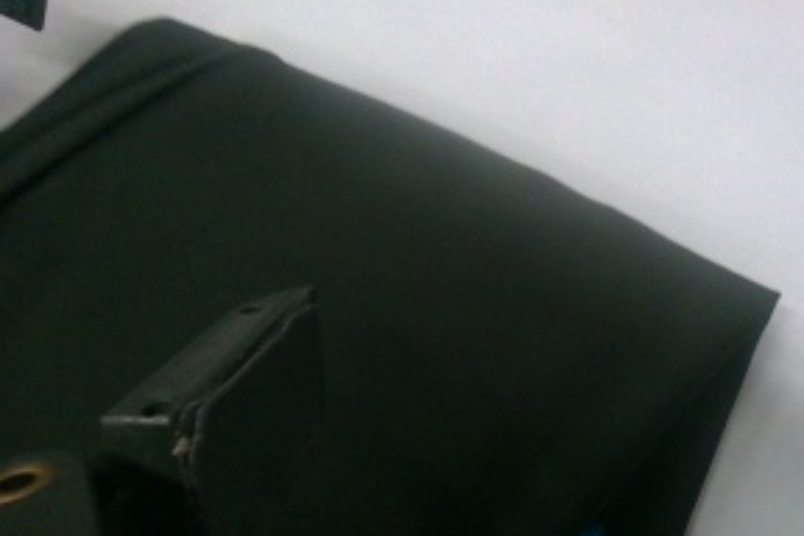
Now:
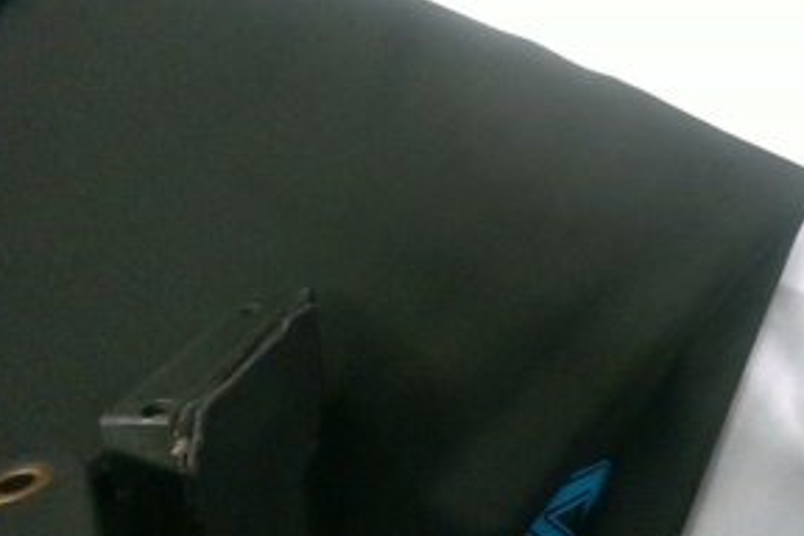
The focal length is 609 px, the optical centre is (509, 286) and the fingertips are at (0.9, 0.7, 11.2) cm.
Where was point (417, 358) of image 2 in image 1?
[417, 421]
